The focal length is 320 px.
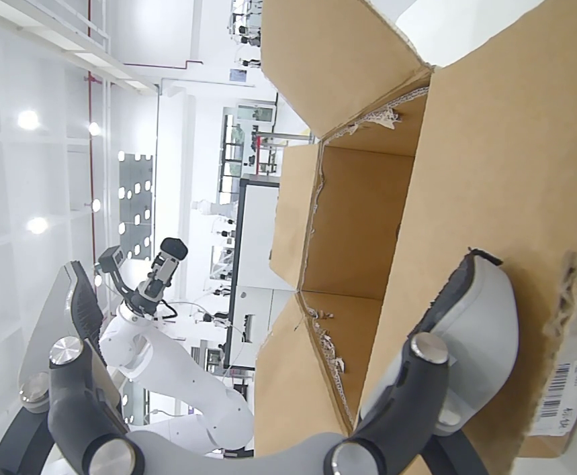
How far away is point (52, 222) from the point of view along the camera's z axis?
4.384m

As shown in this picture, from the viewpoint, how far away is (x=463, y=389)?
0.281 feet

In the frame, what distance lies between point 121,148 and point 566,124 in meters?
6.520

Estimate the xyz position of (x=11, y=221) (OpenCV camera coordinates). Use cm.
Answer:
(-358.3, -15.6, 373.7)

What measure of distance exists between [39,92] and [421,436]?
218.10 inches

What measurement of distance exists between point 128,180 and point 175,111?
5.263 ft

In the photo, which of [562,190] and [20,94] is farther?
[20,94]

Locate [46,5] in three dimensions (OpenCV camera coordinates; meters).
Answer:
(-3.148, -3.043, 3.673)

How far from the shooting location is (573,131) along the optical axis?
0.093m

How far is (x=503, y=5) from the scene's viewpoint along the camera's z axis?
36.8 centimetres

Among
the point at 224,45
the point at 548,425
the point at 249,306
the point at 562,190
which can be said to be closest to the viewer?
the point at 562,190

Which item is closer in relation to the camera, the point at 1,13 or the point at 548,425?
the point at 548,425

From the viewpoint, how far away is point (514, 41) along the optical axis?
11.6cm

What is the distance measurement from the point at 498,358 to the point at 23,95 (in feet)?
17.586

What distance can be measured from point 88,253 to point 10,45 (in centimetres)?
332.0

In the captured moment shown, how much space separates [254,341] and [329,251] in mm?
714

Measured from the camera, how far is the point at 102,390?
0.074m

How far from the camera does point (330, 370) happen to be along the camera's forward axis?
29.1 cm

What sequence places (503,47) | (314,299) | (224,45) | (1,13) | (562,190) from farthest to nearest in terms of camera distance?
1. (224,45)
2. (1,13)
3. (314,299)
4. (503,47)
5. (562,190)

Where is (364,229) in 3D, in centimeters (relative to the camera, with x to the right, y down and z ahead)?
(10.8, -0.5, 49.6)

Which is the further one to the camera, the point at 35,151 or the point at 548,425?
the point at 35,151

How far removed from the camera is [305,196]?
0.504 metres

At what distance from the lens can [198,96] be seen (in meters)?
5.310
